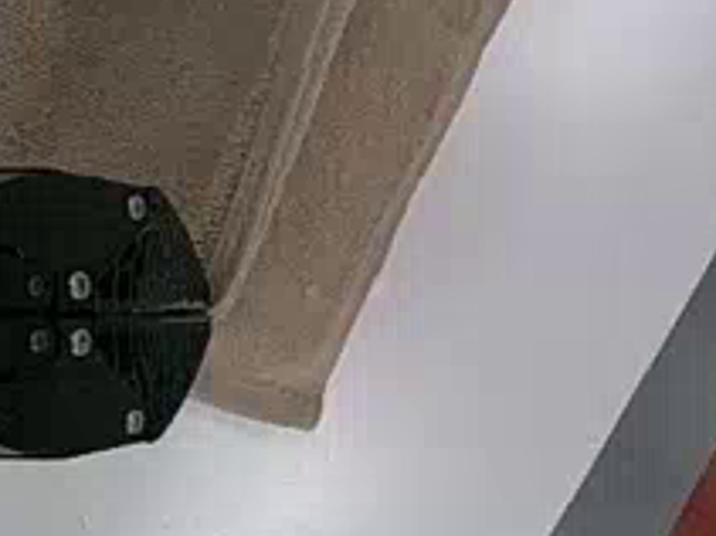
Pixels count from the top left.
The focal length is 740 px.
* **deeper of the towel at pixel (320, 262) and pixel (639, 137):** Pixel (639, 137).
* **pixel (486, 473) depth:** 40.0 cm.
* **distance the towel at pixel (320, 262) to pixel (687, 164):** 24.7 cm.
